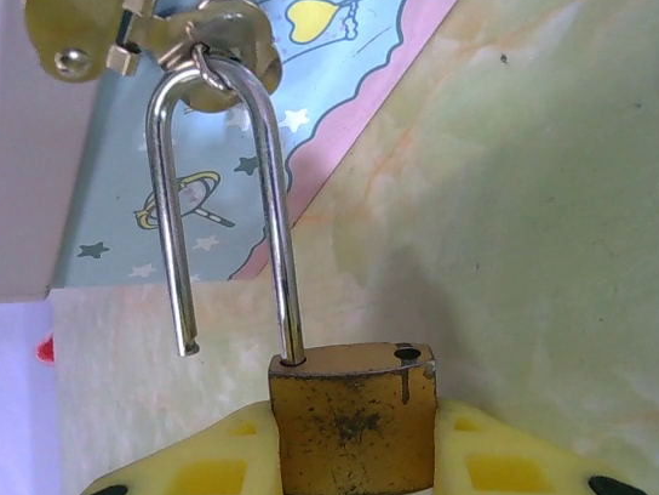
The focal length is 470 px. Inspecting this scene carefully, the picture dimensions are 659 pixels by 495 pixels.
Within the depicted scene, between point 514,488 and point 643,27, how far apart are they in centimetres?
7.0

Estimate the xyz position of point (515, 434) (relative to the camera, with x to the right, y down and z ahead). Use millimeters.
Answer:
(30, 31, 75)

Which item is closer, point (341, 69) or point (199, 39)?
point (199, 39)

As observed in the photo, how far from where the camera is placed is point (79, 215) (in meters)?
0.102

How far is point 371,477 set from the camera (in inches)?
3.14

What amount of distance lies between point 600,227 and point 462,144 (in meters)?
0.031

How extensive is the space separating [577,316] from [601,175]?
0.023 meters

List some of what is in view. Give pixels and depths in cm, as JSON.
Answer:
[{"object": "padlock", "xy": [348, 420], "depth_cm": 7.9}, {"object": "tin", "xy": [322, 75], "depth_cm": 9.6}]

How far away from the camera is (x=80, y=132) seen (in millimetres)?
85

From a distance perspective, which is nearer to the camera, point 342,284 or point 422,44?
point 422,44

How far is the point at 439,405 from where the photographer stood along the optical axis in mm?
87

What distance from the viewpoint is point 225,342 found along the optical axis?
17.4cm

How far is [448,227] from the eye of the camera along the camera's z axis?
3.76 inches

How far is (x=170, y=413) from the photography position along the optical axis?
21.9 cm

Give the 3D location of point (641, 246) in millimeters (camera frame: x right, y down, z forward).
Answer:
(46, 0, 67)

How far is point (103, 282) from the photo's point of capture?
0.395ft

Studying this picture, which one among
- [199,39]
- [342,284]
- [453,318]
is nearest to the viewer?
[199,39]

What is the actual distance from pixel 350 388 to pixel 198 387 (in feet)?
0.438
